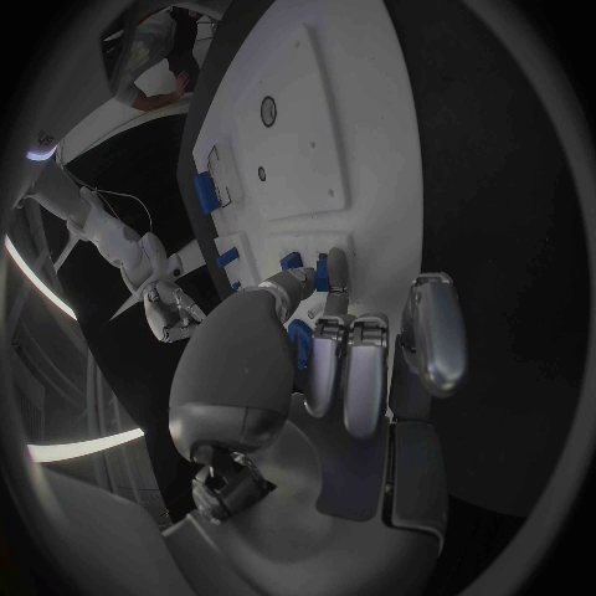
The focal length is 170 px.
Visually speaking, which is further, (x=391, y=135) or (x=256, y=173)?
(x=256, y=173)

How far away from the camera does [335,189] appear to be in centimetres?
10.3

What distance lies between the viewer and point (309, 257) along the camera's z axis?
5.99 inches

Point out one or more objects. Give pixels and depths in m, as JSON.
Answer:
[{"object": "board", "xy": [311, 112], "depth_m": 0.087}]

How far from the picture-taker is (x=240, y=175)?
187 mm

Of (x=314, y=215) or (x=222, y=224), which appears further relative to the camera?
(x=222, y=224)

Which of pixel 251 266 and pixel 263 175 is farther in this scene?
pixel 251 266

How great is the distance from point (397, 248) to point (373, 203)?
29 millimetres

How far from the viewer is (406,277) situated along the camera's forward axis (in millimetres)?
101

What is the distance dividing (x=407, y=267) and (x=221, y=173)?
229mm

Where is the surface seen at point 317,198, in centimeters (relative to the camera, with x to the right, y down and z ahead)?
(1.3, -6.1, 11.7)

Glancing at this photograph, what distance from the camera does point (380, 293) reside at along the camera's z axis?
123 mm

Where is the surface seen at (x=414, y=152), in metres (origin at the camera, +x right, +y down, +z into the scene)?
(0.062, -0.064, 0.065)

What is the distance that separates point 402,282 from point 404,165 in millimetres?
62

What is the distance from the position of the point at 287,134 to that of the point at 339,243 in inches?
3.21

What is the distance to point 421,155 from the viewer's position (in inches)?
2.58

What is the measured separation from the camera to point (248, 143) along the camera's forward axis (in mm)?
140

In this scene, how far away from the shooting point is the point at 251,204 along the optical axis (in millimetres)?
198
